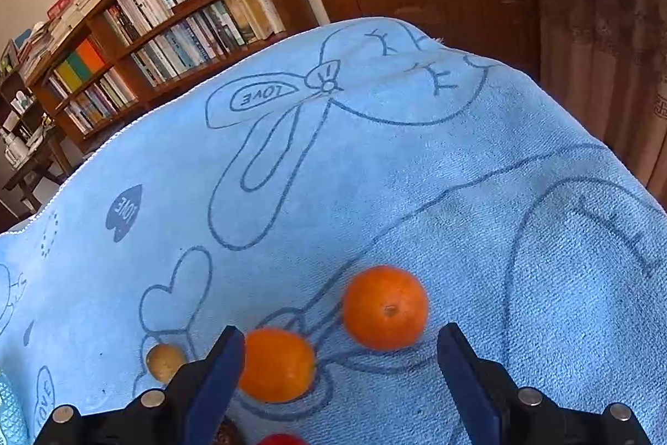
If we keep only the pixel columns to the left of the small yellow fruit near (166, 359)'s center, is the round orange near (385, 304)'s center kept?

no

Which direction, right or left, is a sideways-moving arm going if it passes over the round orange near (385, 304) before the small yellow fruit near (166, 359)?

left

